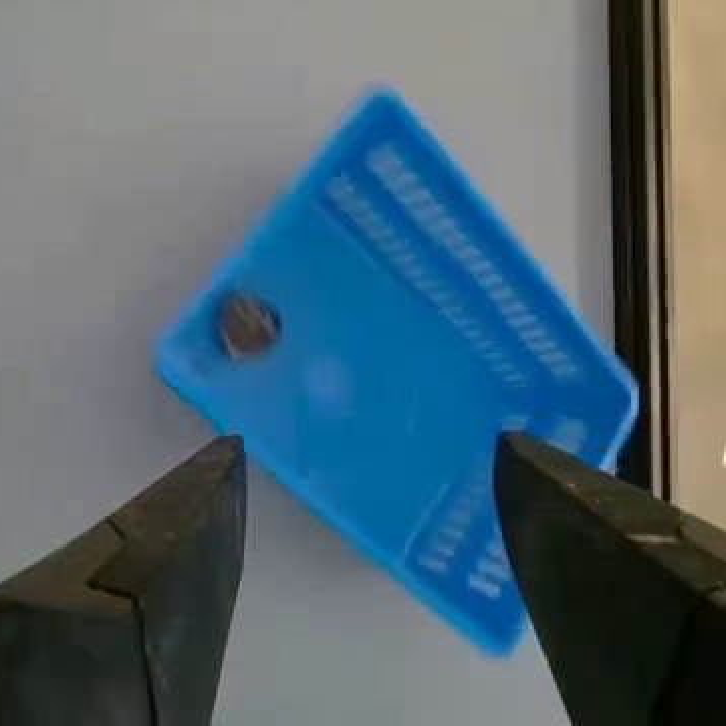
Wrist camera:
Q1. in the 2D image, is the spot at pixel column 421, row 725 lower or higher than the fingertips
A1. Lower.

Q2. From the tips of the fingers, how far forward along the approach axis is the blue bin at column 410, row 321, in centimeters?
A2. 16.0 centimeters.

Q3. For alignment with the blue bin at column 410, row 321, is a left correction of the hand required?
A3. No.

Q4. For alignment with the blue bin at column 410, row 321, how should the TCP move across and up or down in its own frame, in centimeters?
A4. Right 3.1 centimeters, down 2.2 centimeters.

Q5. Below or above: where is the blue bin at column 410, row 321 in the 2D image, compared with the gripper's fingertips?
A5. Above.

